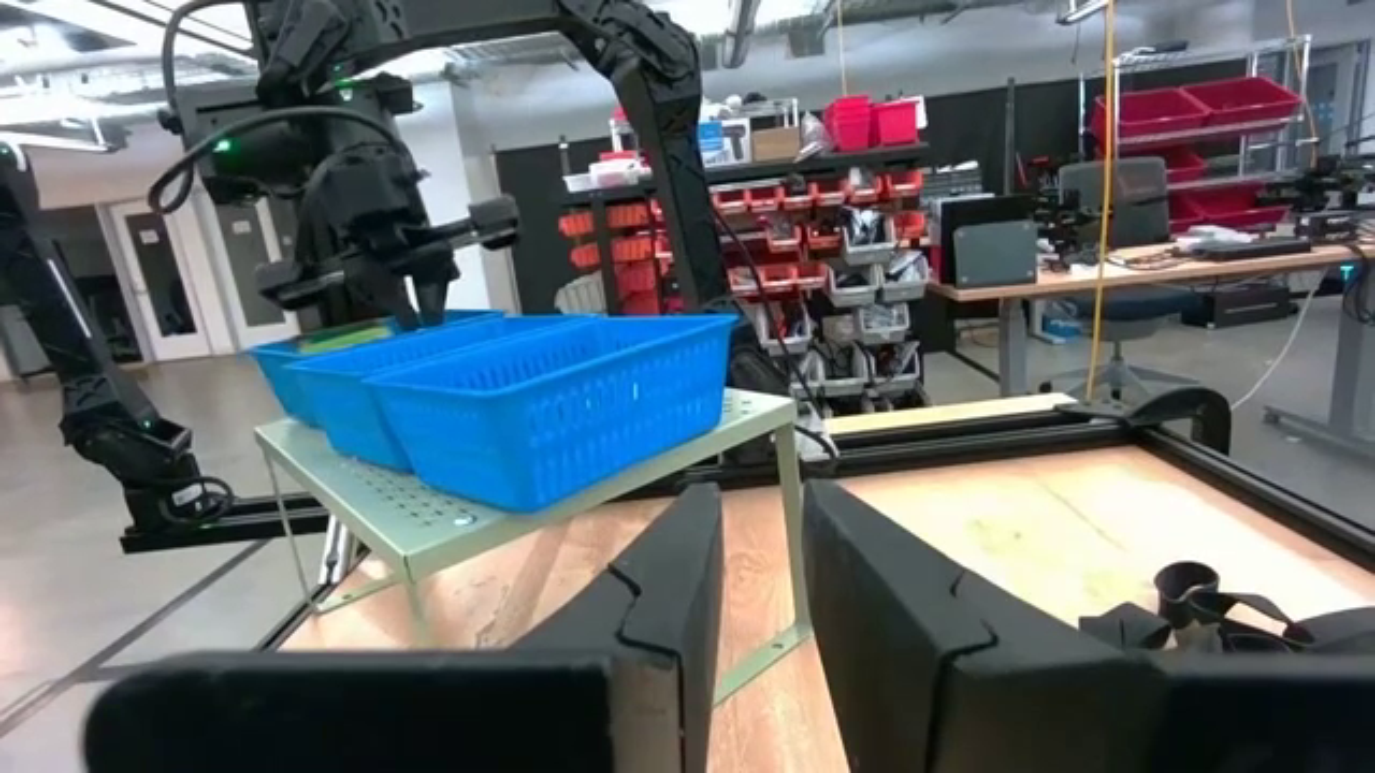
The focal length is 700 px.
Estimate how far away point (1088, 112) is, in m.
4.29
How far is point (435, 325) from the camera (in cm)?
50.3
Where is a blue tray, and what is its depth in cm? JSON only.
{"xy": [523, 419], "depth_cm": 26.2}
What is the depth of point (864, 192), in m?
2.09
